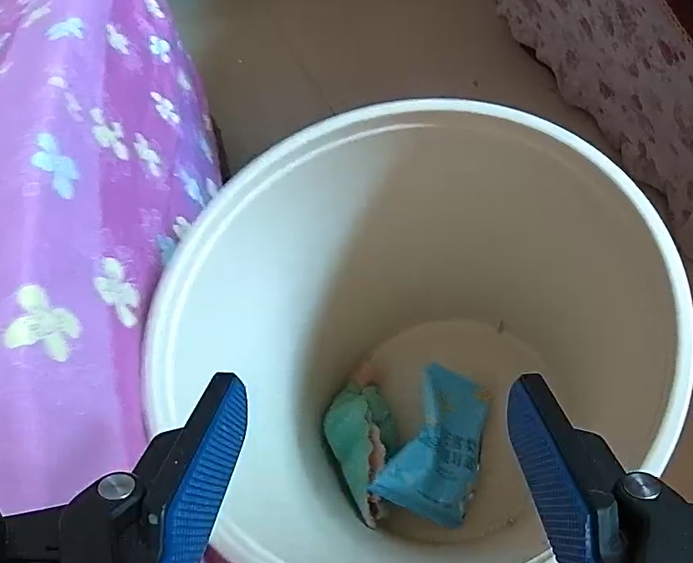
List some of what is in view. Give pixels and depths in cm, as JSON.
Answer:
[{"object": "teal cloth", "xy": [353, 426], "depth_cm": 41.0}, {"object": "white bucket", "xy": [675, 296], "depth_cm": 19.0}, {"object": "blue snack packet", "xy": [440, 451], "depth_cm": 39.4}]

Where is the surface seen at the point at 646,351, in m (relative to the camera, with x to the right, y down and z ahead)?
(0.146, 0.036, 0.221)

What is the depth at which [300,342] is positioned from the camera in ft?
1.31

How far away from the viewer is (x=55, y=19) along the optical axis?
0.33m

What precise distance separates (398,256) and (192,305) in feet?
0.57

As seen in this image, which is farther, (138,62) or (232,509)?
(138,62)

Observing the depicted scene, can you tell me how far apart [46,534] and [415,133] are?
0.27 meters

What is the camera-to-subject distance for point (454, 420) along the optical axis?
0.41 metres

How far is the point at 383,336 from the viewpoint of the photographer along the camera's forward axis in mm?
475

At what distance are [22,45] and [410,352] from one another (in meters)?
0.44

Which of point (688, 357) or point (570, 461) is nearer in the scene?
point (570, 461)

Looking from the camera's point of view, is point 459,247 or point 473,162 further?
point 459,247

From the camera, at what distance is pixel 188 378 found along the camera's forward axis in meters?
0.27

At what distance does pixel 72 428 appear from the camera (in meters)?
0.17

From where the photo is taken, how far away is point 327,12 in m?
1.02

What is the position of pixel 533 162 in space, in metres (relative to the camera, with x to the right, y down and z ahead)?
(0.103, -0.065, 0.266)

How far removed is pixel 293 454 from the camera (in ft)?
1.21

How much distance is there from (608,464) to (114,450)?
0.18m
